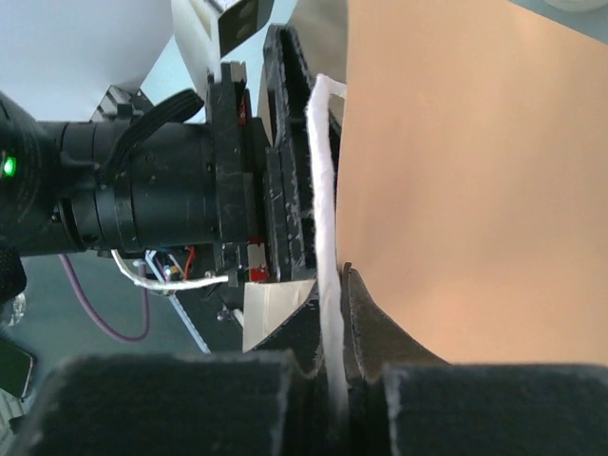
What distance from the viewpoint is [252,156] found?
0.178 meters

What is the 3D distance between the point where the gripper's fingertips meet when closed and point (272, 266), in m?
0.027

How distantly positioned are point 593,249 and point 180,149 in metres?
0.211

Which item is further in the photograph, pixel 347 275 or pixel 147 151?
pixel 147 151

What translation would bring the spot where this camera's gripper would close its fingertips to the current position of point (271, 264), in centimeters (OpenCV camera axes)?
(-2.6, -0.3, 1.2)

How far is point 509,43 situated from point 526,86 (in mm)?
22

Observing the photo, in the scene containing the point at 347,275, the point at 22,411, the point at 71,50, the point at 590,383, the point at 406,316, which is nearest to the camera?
the point at 590,383

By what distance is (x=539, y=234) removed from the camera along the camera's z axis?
0.624 ft

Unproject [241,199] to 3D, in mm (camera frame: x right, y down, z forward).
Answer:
(-24, -11, 167)

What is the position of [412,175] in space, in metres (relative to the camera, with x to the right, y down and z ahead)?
(0.045, -0.022, 0.167)

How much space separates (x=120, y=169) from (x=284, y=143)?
0.219 feet

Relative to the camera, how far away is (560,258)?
0.194 metres

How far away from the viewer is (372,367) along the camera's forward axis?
0.067 metres

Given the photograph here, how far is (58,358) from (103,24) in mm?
531

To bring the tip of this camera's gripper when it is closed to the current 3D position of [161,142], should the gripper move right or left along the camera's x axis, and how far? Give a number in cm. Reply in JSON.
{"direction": "left", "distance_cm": 7.2}

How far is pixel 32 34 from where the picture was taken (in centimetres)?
60.0

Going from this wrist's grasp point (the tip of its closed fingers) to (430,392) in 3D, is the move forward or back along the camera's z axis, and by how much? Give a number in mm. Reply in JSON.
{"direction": "back", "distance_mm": 118}

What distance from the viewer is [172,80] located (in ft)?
2.093

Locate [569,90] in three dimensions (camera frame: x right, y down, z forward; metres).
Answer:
(0.138, -0.072, 0.199)

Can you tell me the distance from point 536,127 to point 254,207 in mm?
142

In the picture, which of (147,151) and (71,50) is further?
(71,50)

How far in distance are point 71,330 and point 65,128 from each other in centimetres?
62.9

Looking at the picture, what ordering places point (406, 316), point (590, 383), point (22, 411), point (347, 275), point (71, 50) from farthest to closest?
point (22, 411) → point (71, 50) → point (406, 316) → point (347, 275) → point (590, 383)

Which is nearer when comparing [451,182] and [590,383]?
[590,383]

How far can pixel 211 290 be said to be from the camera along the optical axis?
53.9 centimetres

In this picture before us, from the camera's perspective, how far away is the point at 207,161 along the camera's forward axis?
0.177 metres

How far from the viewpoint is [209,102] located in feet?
0.571
